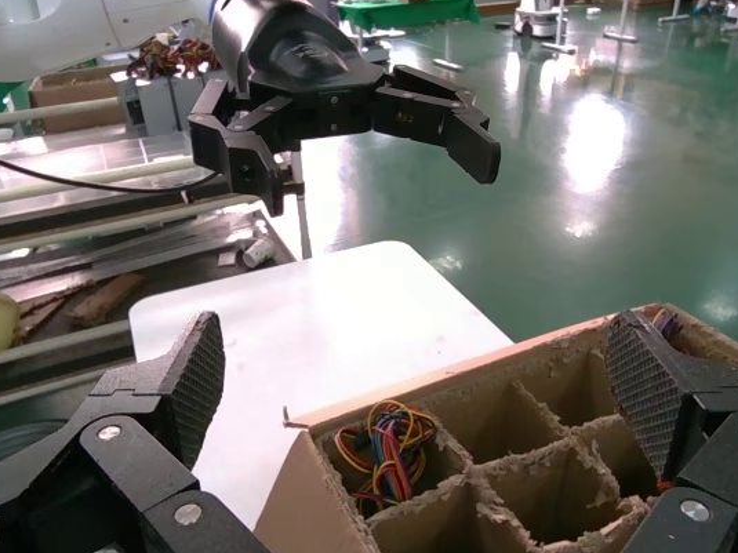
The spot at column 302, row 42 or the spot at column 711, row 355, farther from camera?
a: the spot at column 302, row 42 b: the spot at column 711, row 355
b
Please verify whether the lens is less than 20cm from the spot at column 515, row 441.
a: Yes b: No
b
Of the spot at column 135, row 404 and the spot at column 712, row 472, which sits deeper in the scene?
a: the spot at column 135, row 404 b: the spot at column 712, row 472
a
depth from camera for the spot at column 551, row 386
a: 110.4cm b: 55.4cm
b
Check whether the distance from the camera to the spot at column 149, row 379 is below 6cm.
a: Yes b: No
b
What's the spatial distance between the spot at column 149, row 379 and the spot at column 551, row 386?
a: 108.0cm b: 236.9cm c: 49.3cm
c
